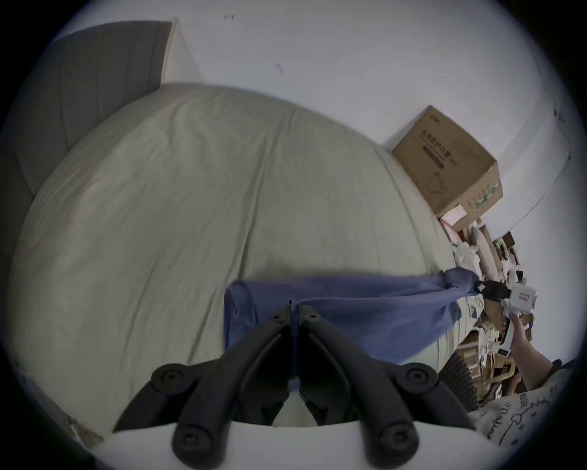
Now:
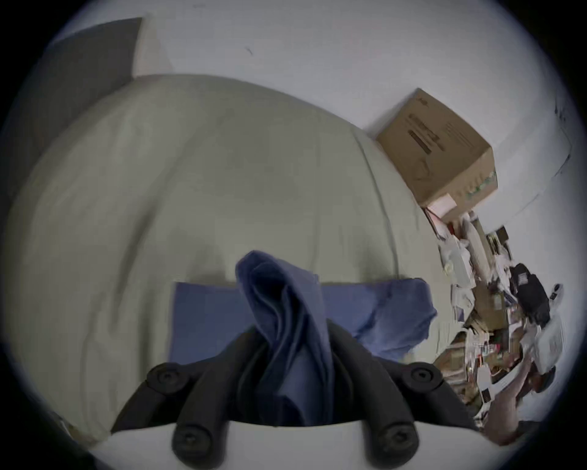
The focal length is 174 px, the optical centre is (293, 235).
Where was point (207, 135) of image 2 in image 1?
[269, 149]
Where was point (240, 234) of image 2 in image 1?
[323, 239]
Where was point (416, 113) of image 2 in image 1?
[429, 129]
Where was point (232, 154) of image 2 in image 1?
[297, 170]
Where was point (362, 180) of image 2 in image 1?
[392, 195]
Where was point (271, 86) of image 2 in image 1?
[300, 103]
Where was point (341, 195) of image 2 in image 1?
[381, 208]
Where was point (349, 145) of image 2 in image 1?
[375, 162]
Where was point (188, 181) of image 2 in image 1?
[270, 191]
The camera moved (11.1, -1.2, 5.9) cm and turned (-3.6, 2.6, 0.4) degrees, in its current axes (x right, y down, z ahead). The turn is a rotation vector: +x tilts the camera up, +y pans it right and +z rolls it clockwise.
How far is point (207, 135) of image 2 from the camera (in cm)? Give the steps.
Match in image 1: (269, 149)
Lens distortion: too large to triangulate
Estimated depth ≈ 30.2 cm
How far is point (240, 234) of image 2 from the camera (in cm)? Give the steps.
Match in image 1: (323, 239)
Lens distortion: small
Corrected for the turn = (323, 239) rotated by (3.6, -2.6, -0.4) degrees = (315, 228)
Parallax in x = 315 − 240 = 75 px
Pixels from centre = 315 − 293 = 22 px
Depth = (focal length × move right − pixels from centre × move ahead) / parallax = (174 × 11.1 − 22 × 5.9) / 75 = (1931.4 − 129.8) / 75 = 1801.6 / 75 = 24.0 cm
